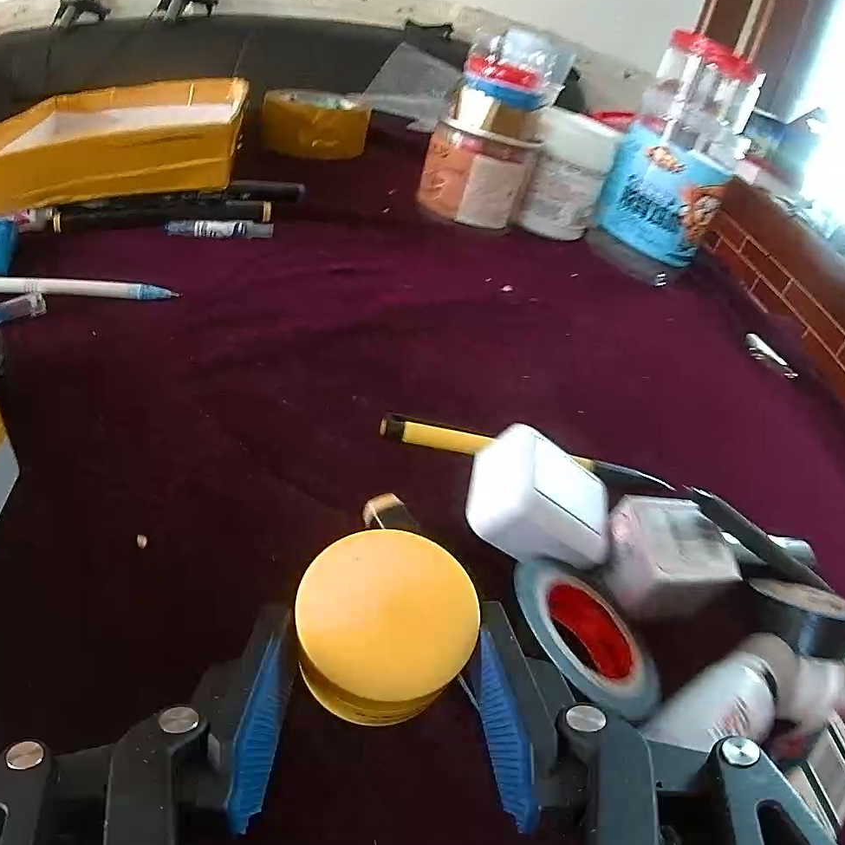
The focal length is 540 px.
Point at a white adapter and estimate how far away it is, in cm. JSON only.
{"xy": [537, 492], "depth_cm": 16.4}
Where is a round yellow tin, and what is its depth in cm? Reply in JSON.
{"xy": [387, 605], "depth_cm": 10.7}
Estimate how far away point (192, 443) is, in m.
0.192
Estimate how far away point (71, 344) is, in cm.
21.2
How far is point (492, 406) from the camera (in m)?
0.242
